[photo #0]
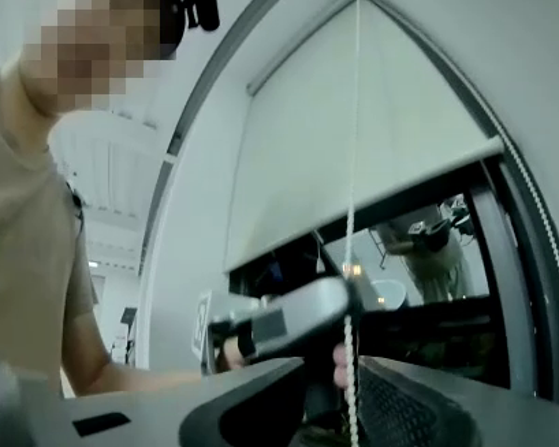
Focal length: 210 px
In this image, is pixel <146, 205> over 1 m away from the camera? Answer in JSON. {"value": true}
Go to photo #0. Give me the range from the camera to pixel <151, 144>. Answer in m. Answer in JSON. {"value_m": 1.722}
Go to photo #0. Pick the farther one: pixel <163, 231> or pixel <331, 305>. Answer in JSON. {"value": "pixel <163, 231>"}
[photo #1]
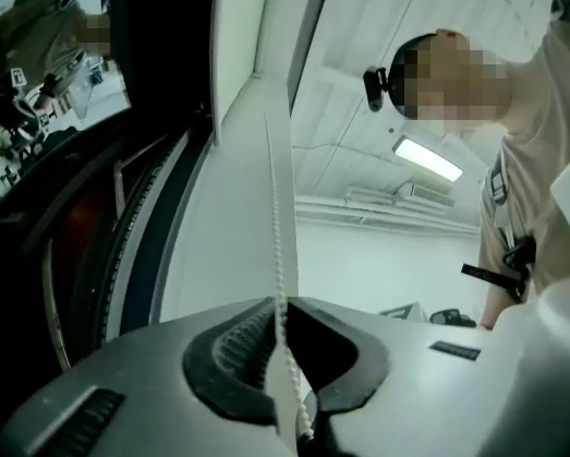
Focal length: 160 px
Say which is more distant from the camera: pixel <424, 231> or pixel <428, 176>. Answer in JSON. {"value": "pixel <424, 231>"}
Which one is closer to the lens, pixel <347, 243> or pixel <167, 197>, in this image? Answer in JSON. {"value": "pixel <167, 197>"}
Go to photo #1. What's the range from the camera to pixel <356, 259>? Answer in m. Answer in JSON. {"value_m": 2.178}
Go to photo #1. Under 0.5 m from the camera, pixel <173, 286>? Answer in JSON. {"value": true}
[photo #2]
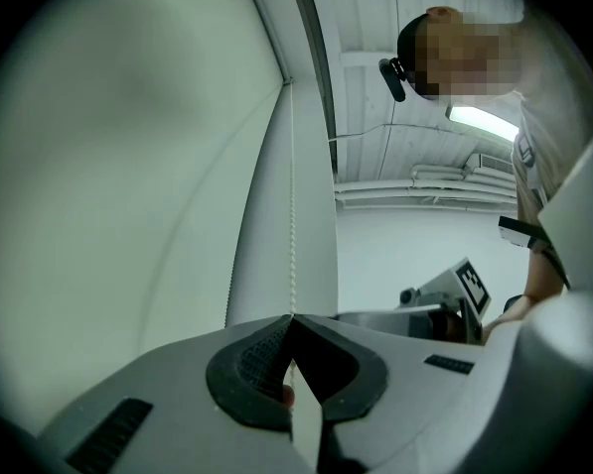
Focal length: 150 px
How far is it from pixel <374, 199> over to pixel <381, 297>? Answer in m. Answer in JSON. {"value_m": 1.231}
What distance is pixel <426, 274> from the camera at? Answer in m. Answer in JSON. {"value_m": 1.495}
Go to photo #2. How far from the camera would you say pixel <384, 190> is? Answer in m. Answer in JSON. {"value_m": 1.608}
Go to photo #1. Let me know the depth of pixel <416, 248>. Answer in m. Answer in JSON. {"value_m": 2.482}
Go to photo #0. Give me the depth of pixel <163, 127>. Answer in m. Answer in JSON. {"value_m": 1.557}
